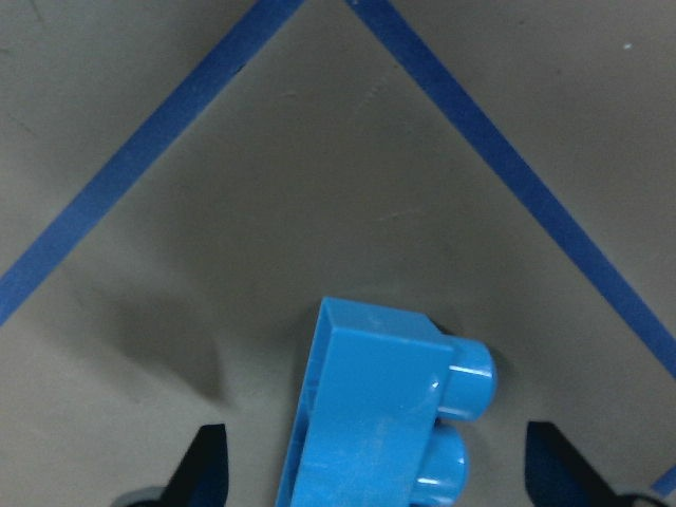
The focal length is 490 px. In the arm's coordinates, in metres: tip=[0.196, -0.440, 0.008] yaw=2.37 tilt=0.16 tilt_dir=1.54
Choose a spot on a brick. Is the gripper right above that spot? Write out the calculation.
Brick: at (380, 424)
Where the gripper would land: (378, 430)
Gap right in the image ≈ -0.002 m
Gap up in the image ≈ 0.012 m
Image right, in the arm's axes = (cos(yaw), sin(yaw)) = (cos(2.37), sin(2.37)) = (-0.717, 0.697)
Image up, in the arm's axes = (-sin(yaw), cos(yaw)) = (-0.697, -0.717)
Move = gap right × image right + gap up × image up = -0.002 × (-0.717, 0.697) + 0.012 × (-0.697, -0.717) = (-0.007, -0.010) m
Goal = tip + move = (0.196, -0.440) + (-0.007, -0.010) = (0.189, -0.450) m
Distance to move = √((-0.007)² + (-0.010)²) = 0.012 m
Lined up (within 0.02 m)? 0.012 < 0.02, so yes
